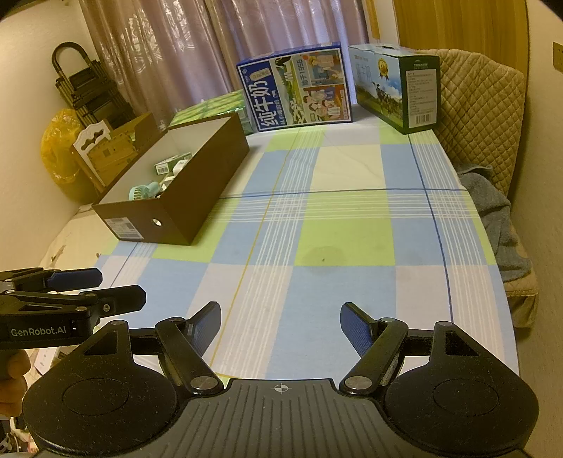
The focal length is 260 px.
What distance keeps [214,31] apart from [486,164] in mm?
1605

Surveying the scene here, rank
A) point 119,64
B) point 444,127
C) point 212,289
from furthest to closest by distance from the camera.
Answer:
point 119,64 > point 444,127 > point 212,289

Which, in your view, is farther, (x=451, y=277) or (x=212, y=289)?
(x=212, y=289)

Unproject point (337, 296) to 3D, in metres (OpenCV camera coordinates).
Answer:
(0.073, 0.070, 0.338)

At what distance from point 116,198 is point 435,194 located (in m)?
0.690

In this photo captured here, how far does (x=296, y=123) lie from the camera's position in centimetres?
70.1

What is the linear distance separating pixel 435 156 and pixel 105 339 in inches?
24.31

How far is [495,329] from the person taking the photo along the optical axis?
0.237 meters

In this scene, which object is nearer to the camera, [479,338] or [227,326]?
[479,338]

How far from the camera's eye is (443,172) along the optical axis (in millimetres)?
448

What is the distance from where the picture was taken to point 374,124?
0.628 m

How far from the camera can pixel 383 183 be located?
469 millimetres

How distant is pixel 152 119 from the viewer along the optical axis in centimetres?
123.9

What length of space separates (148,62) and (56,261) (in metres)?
1.464

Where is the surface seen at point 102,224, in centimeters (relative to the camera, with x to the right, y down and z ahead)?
(-98.0, -10.6, 119.2)

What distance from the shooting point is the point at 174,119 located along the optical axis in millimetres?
784

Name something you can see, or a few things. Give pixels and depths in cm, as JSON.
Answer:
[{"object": "mint-green handheld fan", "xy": [144, 192], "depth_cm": 55.9}]

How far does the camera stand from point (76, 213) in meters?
1.441
